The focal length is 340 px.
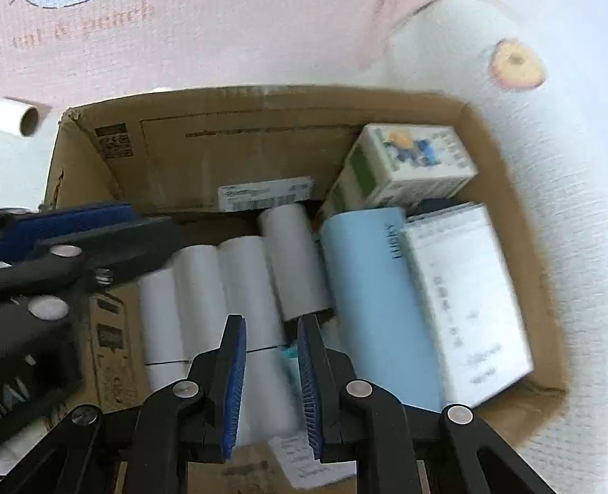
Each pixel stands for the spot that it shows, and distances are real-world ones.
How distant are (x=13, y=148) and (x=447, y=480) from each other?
51.0 centimetres

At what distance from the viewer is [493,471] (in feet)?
0.164

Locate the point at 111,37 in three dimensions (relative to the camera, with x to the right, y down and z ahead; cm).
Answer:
(-25.0, -28.1, 33.0)

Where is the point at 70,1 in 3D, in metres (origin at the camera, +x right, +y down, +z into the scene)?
(-0.297, -0.323, 0.269)

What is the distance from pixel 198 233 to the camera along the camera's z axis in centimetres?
32.0

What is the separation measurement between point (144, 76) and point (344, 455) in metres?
0.454

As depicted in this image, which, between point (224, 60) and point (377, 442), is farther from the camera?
point (224, 60)

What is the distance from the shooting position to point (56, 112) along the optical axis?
1.065ft

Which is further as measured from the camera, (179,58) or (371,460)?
(179,58)

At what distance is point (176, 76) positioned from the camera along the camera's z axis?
376 millimetres

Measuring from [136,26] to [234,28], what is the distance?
134mm

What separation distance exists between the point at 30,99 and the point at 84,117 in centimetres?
29.2

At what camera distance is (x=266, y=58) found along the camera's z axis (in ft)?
1.338

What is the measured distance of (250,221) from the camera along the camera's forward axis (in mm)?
333

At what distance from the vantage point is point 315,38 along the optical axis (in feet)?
1.326

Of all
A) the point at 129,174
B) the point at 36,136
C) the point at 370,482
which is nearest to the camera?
the point at 370,482

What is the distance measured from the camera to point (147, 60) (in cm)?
35.8

